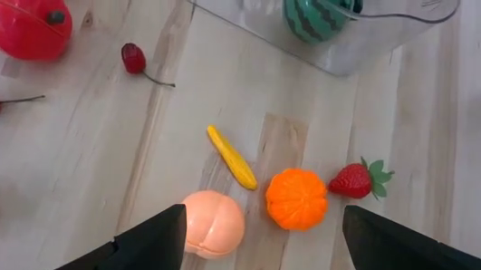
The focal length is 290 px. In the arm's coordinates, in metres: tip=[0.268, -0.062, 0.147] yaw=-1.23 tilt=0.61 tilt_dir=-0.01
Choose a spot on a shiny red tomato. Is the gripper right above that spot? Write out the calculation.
Shiny red tomato: at (24, 25)
Where the gripper would land: (220, 224)
Gap right in the picture: about -0.139 m
Gap up in the picture: about 0.134 m
Picture right, in the arm's axes = (cos(yaw), sin(yaw)) = (cos(-1.23), sin(-1.23)) = (0.334, -0.942)
Picture up, in the arm's axes = (-sin(yaw), cos(yaw)) = (0.942, 0.334)
Move = gap right * picture right + gap up * picture up = -0.139 * (0.334, -0.942) + 0.134 * (0.942, 0.334) = (0.080, 0.176) m
Target = tip + move = (0.268, -0.062) + (0.080, 0.176) = (0.348, 0.114) m
Length of the move = sqrt(0.080^2 + 0.176^2) = 0.193 m
Lined up (within 0.02 m)? 0.193 >= 0.02, so no
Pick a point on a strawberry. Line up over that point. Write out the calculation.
Strawberry: at (359, 179)
Where the gripper would land: (220, 224)
Gap right in the picture: about 0.123 m
Gap up in the picture: about 0.038 m
Picture right, in the arm's axes = (cos(yaw), sin(yaw)) = (cos(-1.23), sin(-1.23)) = (0.334, -0.942)
Picture up, in the arm's axes = (-sin(yaw), cos(yaw)) = (0.942, 0.334)
Move = gap right * picture right + gap up * picture up = 0.123 * (0.334, -0.942) + 0.038 * (0.942, 0.334) = (0.077, -0.103) m
Target = tip + move = (0.268, -0.062) + (0.077, -0.103) = (0.345, -0.165) m
Length of the move = sqrt(0.077^2 + (-0.103)^2) = 0.129 m
Lined up before moving (within 0.02 m)? 0.129 >= 0.02, so no
